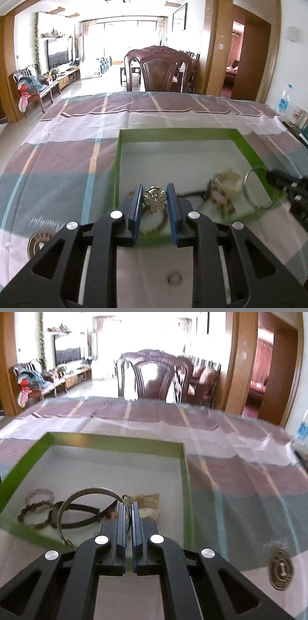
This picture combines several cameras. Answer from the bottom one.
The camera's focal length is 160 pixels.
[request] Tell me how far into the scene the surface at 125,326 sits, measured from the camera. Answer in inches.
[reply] Around 149.9 in.
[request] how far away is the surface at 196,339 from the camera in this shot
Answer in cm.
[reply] Around 339.7 cm.
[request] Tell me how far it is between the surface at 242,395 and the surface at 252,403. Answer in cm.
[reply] Around 201.9 cm.
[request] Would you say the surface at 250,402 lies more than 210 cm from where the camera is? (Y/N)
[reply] Y.
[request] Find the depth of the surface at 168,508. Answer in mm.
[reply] Around 259 mm.
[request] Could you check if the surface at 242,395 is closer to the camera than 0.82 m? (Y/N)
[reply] N.
